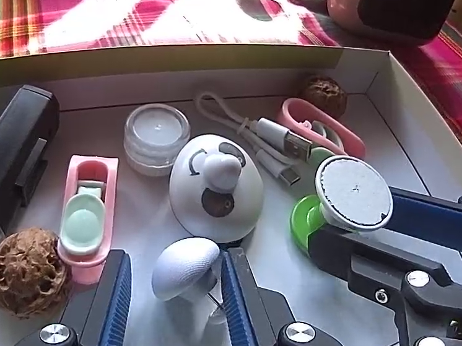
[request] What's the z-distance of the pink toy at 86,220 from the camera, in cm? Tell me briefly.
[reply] The pink toy at 86,220 has a depth from the camera of 12.1 cm.
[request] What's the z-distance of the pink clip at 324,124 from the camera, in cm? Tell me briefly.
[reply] The pink clip at 324,124 has a depth from the camera of 17.5 cm.
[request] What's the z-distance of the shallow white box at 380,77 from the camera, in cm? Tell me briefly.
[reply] The shallow white box at 380,77 has a depth from the camera of 20.4 cm.
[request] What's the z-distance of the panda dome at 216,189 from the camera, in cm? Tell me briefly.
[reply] The panda dome at 216,189 has a depth from the camera of 13.7 cm.
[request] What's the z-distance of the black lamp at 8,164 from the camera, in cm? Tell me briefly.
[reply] The black lamp at 8,164 has a depth from the camera of 12.5 cm.
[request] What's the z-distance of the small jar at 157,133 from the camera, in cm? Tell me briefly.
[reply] The small jar at 157,133 has a depth from the camera of 15.4 cm.
